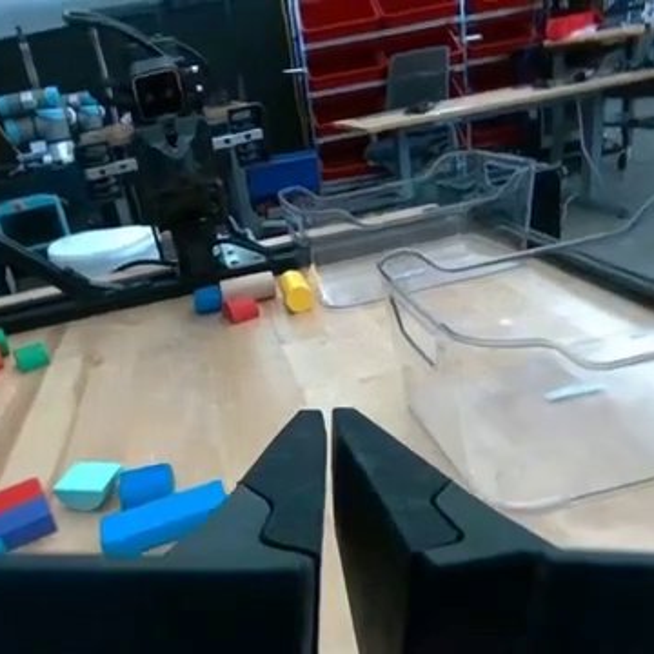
The distance from the gripper fingertips to the light-blue cube near (x=86, y=484) is what? [cm] No need to be exact.
Answer:
About 31 cm straight-line.
